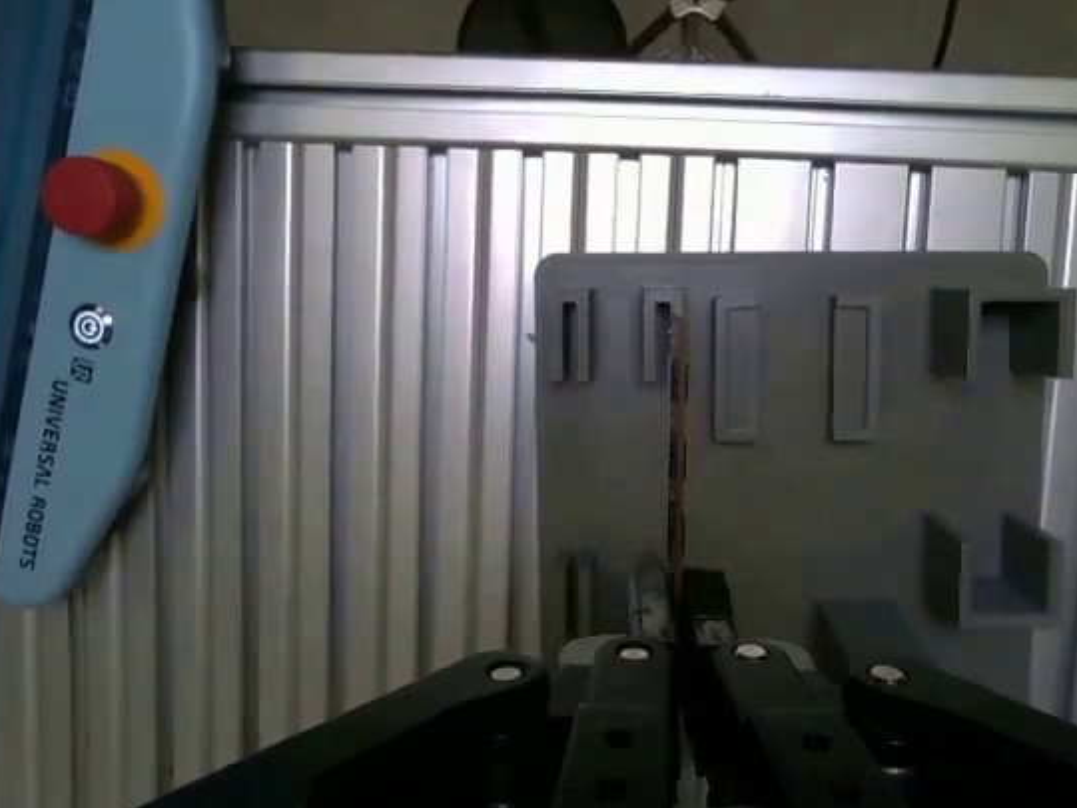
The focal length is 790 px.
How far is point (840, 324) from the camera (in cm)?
31.2
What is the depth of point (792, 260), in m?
0.316
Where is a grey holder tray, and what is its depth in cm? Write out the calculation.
Location: (870, 384)
Endpoints: (539, 474), (1040, 474)
Apparent size = 1040 - 539 = 501 px
Actual size ≈ 20.6 cm
Distance from the camera = focal length · actual size / apparent size = 790 · 20.6 / 501 = 32.5 cm
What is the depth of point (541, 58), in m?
0.321
